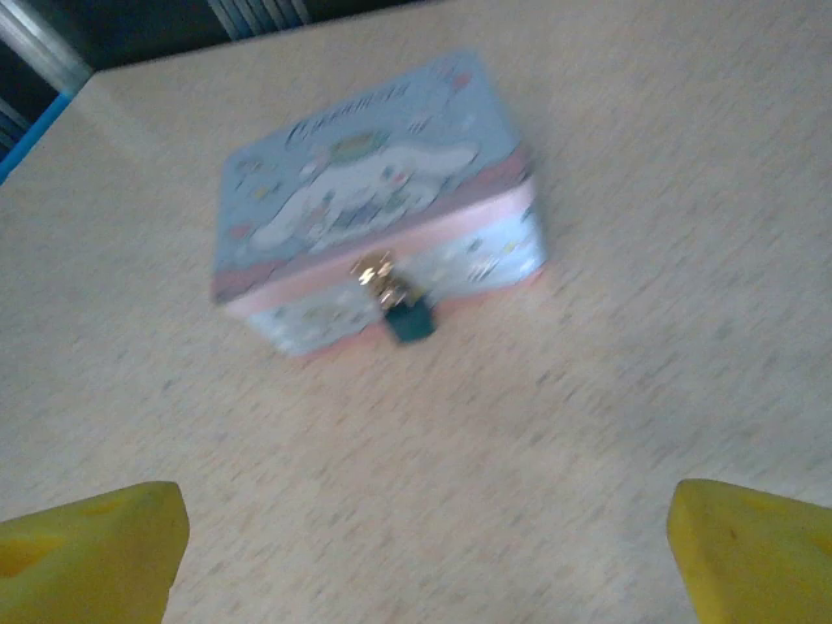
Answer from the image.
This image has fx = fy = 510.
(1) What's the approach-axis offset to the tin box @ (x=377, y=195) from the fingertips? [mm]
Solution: 193 millimeters
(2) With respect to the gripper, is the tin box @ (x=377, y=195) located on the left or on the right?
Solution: left
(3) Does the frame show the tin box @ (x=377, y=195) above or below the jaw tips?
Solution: above
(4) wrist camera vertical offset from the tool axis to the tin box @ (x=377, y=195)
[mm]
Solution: up by 13 millimeters
